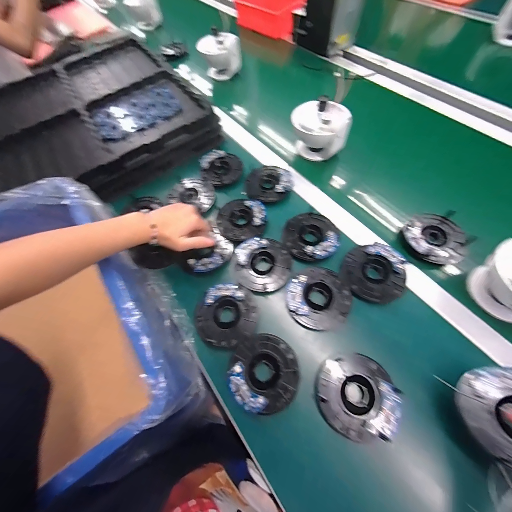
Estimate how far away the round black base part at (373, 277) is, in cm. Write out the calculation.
Endpoints: (339, 274), (406, 274)
Physical size ≈ 11.2 cm
Size in pixels = 406 − 339 = 67 px
Focal length ≈ 220 px
Depth = focal length × physical size ÷ size in pixels = 220 × 11.2 ÷ 67 = 36.8 cm
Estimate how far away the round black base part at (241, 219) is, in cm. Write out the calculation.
Endpoints: (216, 221), (266, 221)
Physical size ≈ 10.1 cm
Size in pixels = 266 − 216 = 50 px
Depth = focal length × physical size ÷ size in pixels = 220 × 10.1 ÷ 50 = 44.4 cm
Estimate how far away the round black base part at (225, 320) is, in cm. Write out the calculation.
Endpoints: (225, 283), (225, 349)
Physical size ≈ 11.0 cm
Size in pixels = 349 − 283 = 66 px
Depth = focal length × physical size ÷ size in pixels = 220 × 11.0 ÷ 66 = 36.7 cm
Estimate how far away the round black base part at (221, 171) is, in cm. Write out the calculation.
Endpoints: (200, 167), (243, 167)
Physical size ≈ 10.1 cm
Size in pixels = 243 − 200 = 43 px
Depth = focal length × physical size ÷ size in pixels = 220 × 10.1 ÷ 43 = 51.7 cm
